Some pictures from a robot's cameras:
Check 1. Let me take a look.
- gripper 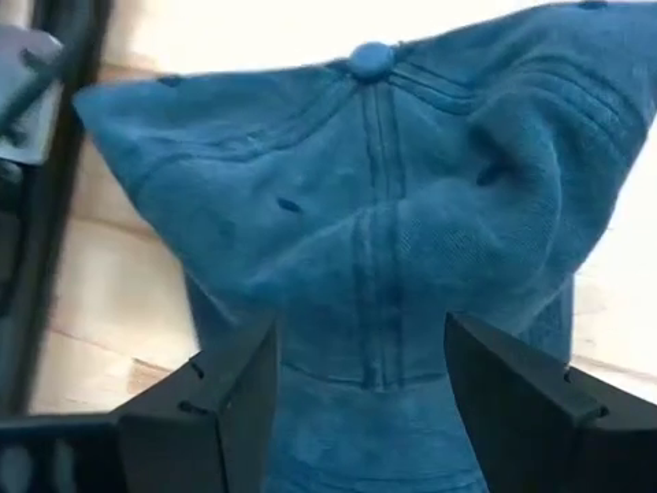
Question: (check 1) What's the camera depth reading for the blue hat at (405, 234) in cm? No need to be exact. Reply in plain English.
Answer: From where the picture was taken, the blue hat at (405, 234) is about 13 centimetres away.

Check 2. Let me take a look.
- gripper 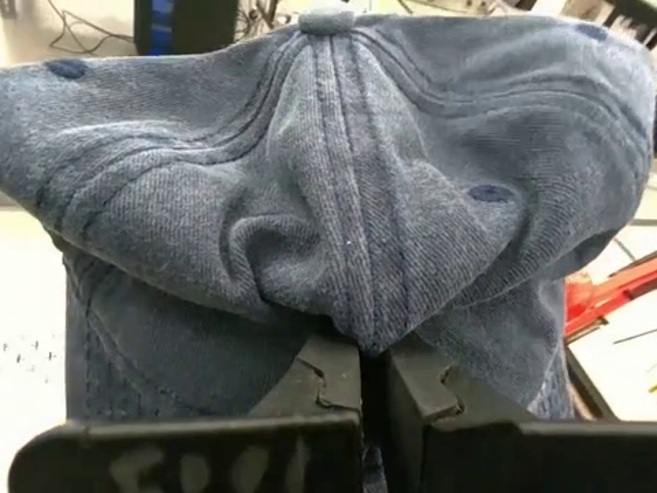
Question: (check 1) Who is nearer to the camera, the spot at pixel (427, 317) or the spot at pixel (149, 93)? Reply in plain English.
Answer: For the spot at pixel (427, 317) versus the spot at pixel (149, 93), closer to the camera is the spot at pixel (427, 317).

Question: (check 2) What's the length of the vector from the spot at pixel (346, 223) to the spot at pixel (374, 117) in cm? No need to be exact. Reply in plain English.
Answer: The distance separating the spot at pixel (346, 223) and the spot at pixel (374, 117) is roughly 3 centimetres.

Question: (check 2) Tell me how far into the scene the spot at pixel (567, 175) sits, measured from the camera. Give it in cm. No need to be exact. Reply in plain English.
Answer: From the lens, the spot at pixel (567, 175) is about 10 centimetres away.

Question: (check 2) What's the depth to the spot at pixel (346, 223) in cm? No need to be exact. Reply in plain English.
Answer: The spot at pixel (346, 223) appears at a camera distance of 9 centimetres.

